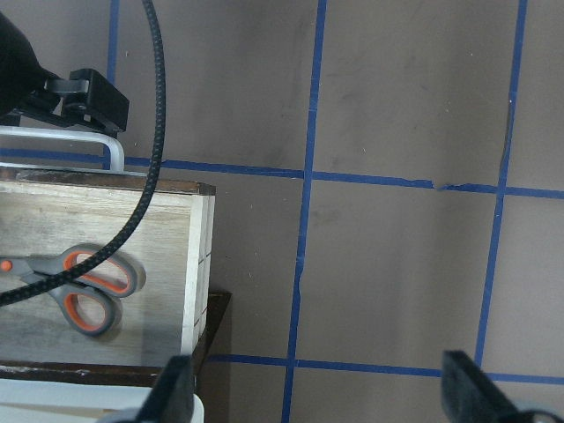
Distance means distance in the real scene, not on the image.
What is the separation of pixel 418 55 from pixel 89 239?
41.5 centimetres

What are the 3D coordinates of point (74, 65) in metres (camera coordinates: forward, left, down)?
(0.485, 0.248, -0.175)

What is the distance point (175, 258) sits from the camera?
38.8 centimetres

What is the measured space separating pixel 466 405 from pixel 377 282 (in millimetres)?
393

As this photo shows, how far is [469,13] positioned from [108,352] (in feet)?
1.77

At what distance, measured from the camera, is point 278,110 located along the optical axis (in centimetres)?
49.1

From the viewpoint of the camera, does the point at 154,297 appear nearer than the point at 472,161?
Yes

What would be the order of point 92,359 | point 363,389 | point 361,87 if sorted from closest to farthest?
point 92,359 → point 361,87 → point 363,389

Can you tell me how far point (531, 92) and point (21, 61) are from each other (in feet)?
1.71

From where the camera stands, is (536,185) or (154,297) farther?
(536,185)

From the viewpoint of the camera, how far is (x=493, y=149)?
0.50 metres

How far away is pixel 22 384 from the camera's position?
29.5 centimetres

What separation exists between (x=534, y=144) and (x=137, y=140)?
1.578 feet

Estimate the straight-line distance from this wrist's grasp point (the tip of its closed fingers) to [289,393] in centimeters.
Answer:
40.6

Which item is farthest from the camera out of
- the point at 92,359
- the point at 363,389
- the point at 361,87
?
the point at 363,389

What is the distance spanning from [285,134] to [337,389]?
1.082ft

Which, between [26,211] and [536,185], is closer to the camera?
[26,211]

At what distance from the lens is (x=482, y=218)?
0.51 m

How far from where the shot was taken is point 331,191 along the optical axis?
50.1 centimetres

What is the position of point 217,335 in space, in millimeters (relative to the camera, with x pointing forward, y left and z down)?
(519, 84, 155)

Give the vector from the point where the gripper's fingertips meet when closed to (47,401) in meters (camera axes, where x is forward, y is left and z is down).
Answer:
(0.122, 0.176, 0.073)

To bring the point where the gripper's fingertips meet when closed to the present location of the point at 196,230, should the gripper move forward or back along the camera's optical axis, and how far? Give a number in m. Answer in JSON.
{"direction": "forward", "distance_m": 0.177}

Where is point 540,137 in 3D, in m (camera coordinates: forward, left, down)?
(0.495, -0.312, -0.092)

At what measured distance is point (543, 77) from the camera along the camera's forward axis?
0.49 m

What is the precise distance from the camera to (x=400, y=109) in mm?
491

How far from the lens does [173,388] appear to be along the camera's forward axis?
4.78 inches

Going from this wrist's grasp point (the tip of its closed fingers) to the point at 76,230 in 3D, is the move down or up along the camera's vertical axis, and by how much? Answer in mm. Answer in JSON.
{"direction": "up", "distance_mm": 41}
